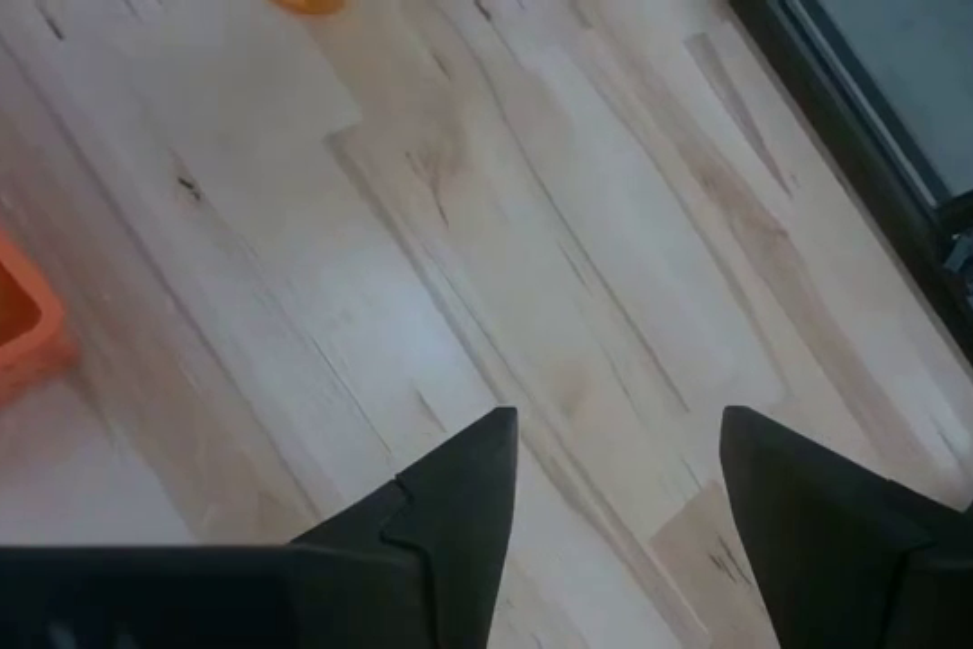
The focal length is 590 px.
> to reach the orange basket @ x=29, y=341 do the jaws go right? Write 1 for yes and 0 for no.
0
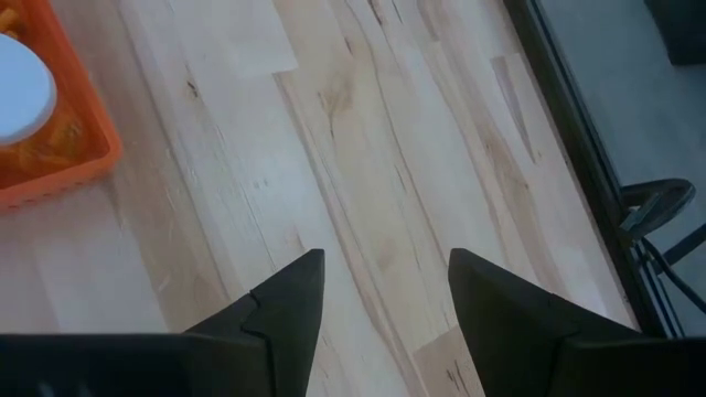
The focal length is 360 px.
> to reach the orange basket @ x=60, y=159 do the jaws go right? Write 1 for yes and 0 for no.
0
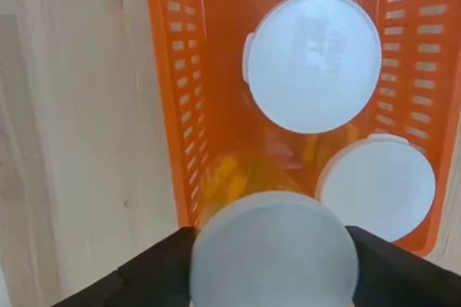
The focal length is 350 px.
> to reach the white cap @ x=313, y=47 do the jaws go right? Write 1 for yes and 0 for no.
1
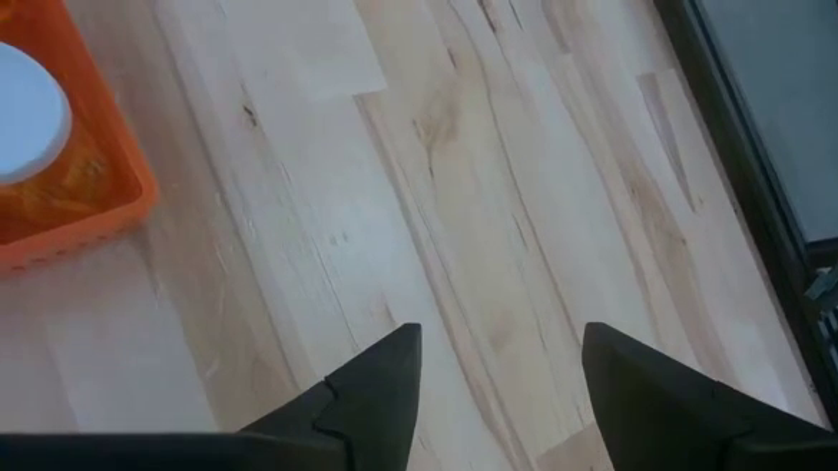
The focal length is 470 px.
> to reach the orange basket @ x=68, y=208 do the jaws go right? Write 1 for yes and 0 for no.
0
